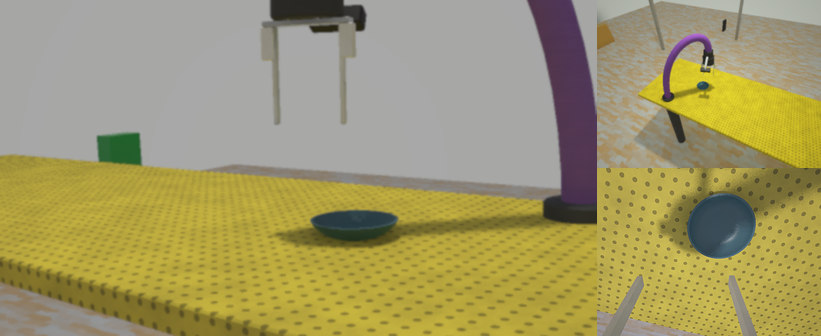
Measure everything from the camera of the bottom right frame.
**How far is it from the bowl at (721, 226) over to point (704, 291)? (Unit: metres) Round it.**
0.14 metres

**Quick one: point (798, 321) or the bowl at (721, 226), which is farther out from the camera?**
point (798, 321)

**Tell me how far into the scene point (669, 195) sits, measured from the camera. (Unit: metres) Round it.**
0.22 metres

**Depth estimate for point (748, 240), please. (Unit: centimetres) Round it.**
24 centimetres

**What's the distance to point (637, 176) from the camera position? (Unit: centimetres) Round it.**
21 centimetres

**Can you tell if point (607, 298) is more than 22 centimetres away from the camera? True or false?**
true

